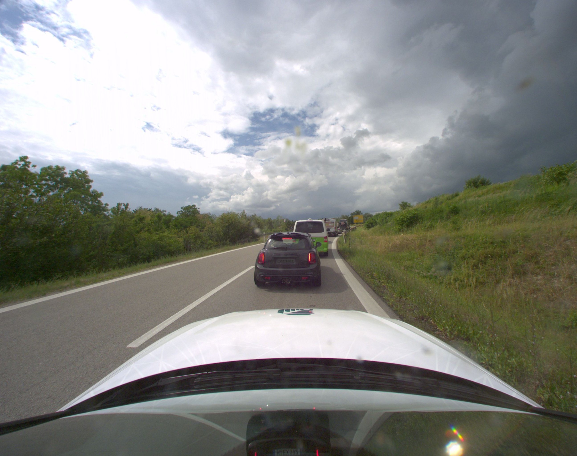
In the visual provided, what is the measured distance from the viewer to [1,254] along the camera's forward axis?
795 cm

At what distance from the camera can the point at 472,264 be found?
284 inches

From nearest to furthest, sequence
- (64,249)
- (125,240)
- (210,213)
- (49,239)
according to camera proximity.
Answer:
(49,239)
(64,249)
(125,240)
(210,213)

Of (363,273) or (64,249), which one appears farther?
(64,249)

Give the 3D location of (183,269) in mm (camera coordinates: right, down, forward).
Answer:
(-4255, 1631, 8394)

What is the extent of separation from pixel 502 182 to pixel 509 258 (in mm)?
27858

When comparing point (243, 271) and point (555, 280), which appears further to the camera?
point (243, 271)

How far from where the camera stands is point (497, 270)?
21.2ft

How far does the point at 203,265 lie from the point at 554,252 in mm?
11176

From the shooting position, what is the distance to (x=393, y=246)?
1325cm

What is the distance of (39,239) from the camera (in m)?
9.27

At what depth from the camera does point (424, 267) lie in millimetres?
8294

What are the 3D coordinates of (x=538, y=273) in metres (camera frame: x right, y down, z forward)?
(6.26, 1.16, 5.49)

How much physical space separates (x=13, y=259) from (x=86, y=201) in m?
11.5

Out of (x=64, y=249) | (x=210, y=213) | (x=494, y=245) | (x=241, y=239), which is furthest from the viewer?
(x=210, y=213)

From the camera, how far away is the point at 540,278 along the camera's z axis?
5270 millimetres

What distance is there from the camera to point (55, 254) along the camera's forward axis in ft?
31.3

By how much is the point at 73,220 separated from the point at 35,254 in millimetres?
2001

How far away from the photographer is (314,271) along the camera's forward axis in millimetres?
5300

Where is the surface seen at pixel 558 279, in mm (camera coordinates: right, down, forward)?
(5863, 1148, 4766)

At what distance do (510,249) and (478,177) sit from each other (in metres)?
48.9

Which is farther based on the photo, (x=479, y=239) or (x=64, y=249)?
(x=64, y=249)

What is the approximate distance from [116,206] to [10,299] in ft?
59.6
